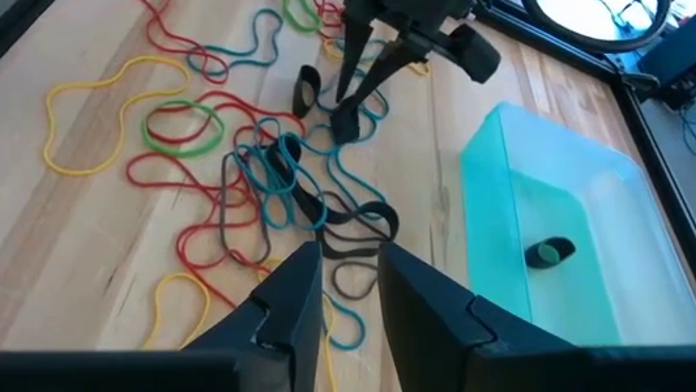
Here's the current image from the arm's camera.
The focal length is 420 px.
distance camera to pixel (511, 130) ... 44.4 centimeters
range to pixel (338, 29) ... 48.5 centimeters
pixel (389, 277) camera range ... 9.6 centimeters
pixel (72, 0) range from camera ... 34.4 centimeters
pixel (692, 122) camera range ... 317.5 centimeters
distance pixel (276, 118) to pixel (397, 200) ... 13.0 centimeters
